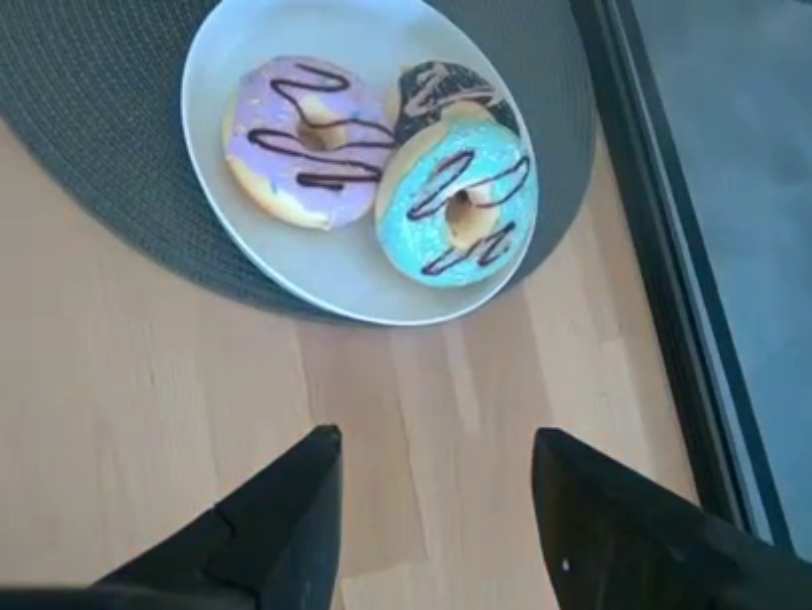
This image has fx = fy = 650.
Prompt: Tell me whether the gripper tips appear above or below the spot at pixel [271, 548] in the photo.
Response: Above

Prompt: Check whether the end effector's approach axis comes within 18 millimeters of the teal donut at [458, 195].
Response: No

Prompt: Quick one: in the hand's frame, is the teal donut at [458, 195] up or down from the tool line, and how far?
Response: Up 20 millimeters

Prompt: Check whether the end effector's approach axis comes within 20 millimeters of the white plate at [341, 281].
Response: No

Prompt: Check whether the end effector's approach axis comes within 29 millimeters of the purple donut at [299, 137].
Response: No

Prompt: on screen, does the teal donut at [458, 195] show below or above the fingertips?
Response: Above

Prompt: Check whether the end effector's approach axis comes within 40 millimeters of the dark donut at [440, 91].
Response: No

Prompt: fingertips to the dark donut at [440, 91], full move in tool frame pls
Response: Right 16 millimeters, up 68 millimeters, forward 276 millimeters

